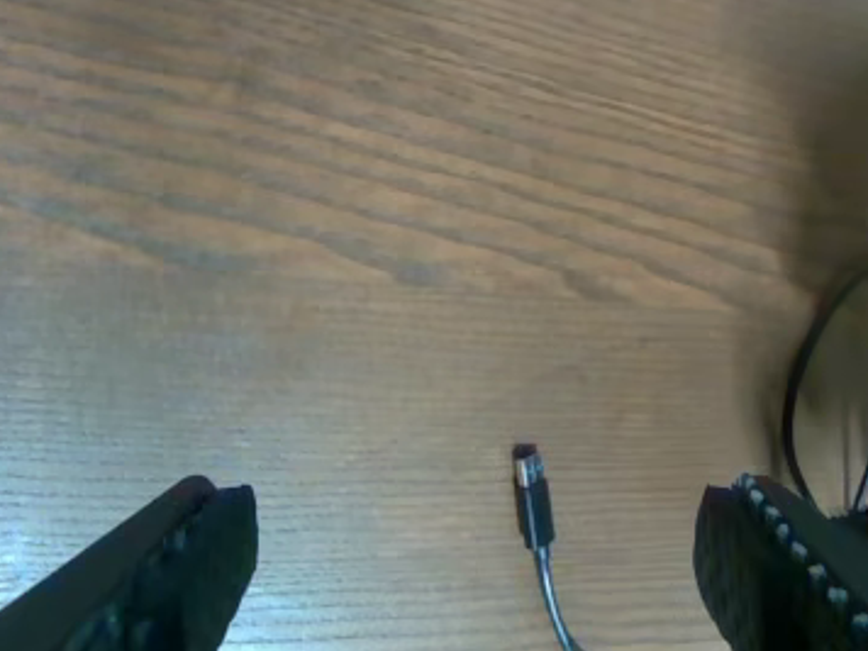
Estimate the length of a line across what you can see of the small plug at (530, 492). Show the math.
Real size ≈ 4.7 cm
Endpoints: (524, 444), (539, 548)
Apparent size = √((539 - 524)² + (548 - 444)²) = 105 px
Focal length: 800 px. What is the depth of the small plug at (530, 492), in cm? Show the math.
Depth = focal length · real size / apparent size = 800 · 4.7 / 105 = 35.8 cm
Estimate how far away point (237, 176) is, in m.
0.296
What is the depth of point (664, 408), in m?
0.380
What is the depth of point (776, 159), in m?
0.413
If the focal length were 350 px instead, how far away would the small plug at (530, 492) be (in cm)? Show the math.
Depth = focal length · real size / apparent size = 350 · 4.7 / 105 = 15.7 cm
